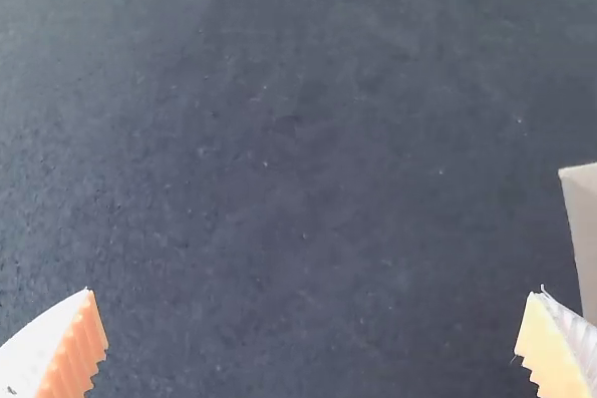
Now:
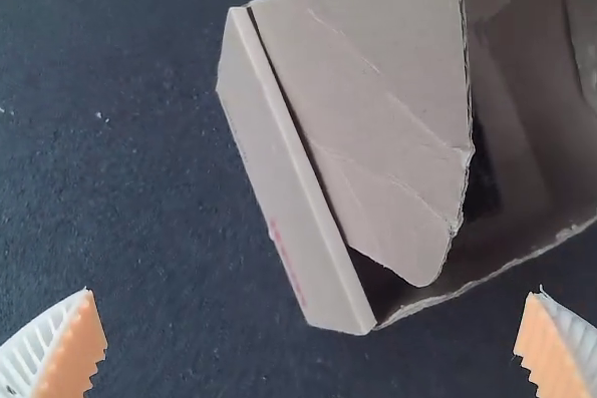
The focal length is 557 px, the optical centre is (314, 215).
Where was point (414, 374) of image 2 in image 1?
out of view
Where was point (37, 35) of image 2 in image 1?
[342, 379]
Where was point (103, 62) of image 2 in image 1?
out of view
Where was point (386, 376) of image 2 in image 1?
out of view
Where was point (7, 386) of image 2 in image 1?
on the gripper
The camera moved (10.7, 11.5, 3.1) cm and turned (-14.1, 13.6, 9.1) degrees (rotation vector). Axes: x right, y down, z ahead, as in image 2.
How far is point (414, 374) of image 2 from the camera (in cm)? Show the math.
In image 1: out of view, so can't triangulate
Depth by eye ≈ 27.3 cm
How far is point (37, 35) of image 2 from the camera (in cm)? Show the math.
In image 1: (342, 379)
Lens distortion: too large to triangulate
Depth by eye ≈ 25.1 cm
